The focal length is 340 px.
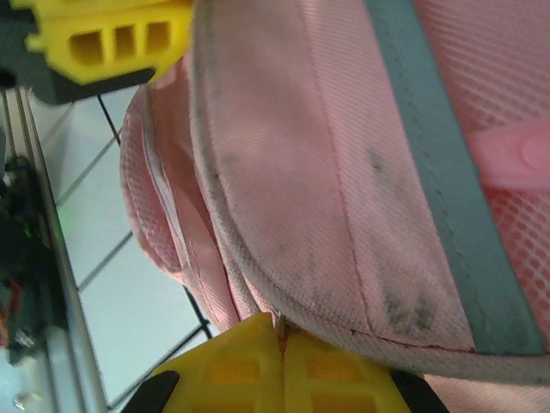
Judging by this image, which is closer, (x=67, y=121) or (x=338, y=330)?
(x=338, y=330)

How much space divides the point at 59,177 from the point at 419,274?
1.213 feet

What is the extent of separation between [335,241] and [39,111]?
46.1 cm

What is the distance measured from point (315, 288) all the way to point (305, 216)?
0.061 feet

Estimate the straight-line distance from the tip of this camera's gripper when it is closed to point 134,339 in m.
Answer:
0.184

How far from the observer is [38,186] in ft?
1.176

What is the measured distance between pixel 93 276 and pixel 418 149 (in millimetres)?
274

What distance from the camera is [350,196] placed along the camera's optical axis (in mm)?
87

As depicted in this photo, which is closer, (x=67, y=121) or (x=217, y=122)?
(x=217, y=122)

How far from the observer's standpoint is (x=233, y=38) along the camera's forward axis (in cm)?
10.3

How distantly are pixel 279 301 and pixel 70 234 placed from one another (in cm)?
29.7

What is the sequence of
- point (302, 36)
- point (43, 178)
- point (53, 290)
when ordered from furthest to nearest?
1. point (43, 178)
2. point (53, 290)
3. point (302, 36)

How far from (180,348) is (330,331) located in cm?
17.0

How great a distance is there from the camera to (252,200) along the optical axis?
90mm

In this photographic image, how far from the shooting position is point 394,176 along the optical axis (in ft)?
0.282

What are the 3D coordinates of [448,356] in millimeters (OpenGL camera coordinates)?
(34, -29, -66)

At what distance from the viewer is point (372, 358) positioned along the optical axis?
0.065 metres

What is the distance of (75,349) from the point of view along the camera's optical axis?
0.264 metres

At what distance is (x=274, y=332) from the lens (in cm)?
7.9

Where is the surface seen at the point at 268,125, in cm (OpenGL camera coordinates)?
(-0.2, 2.5, -9.8)

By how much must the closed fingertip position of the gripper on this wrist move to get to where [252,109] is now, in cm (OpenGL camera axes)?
(-0.9, 6.4, -0.7)

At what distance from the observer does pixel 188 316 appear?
21.8 cm

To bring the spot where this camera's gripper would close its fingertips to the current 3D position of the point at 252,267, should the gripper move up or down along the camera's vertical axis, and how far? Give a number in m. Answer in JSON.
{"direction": "up", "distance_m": 0.020}

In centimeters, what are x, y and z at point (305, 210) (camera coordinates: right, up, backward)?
(0.8, 0.0, -8.8)

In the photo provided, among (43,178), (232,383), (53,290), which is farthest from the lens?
(43,178)

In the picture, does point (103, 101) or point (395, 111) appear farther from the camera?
point (103, 101)

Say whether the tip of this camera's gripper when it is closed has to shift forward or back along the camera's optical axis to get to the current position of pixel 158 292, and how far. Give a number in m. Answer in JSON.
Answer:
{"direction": "forward", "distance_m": 0.143}
